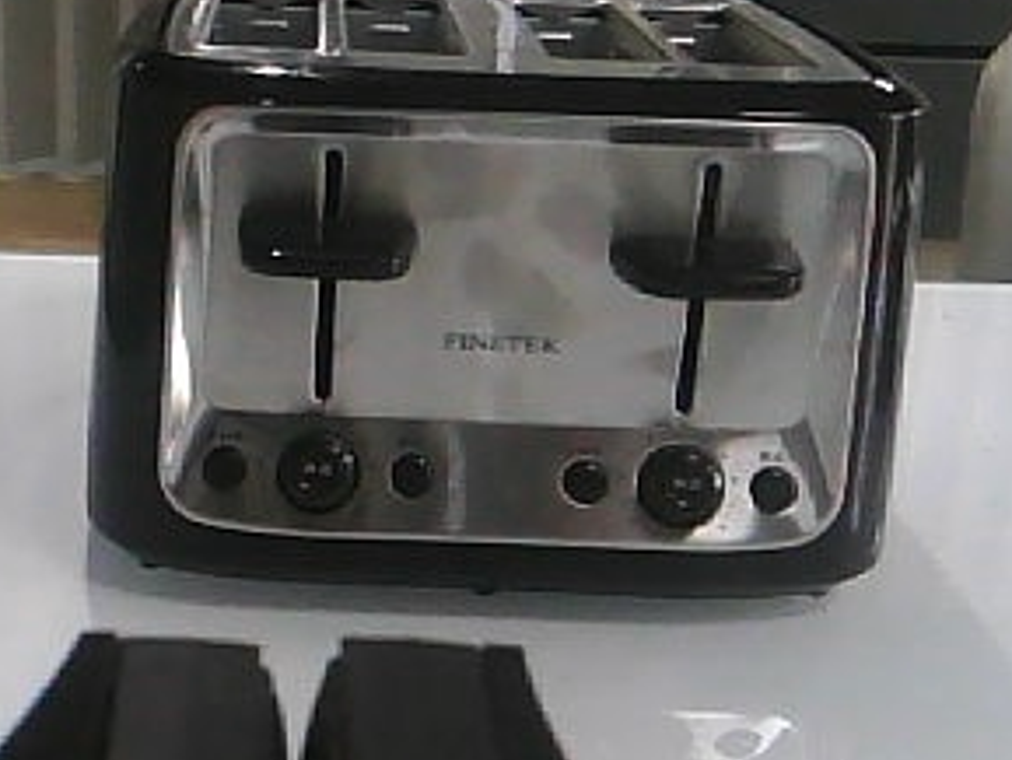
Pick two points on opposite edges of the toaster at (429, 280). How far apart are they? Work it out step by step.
True span ≈ 25.0 cm
Opposite edges: (103, 266), (904, 302)
Apparent span = √((904 − 103)² + (302 − 266)²) = 802 px
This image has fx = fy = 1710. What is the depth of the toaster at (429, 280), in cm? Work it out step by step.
Distance = focal length × true span / apparent span = 1710 × 25.0 / 802 = 53.3 cm
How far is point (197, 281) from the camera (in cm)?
53.1
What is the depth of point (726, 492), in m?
0.548
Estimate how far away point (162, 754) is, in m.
0.101
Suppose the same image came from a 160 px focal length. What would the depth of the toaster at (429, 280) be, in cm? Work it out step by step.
Distance = focal length × true span / apparent span = 160 × 25.0 / 802 = 5.0 cm
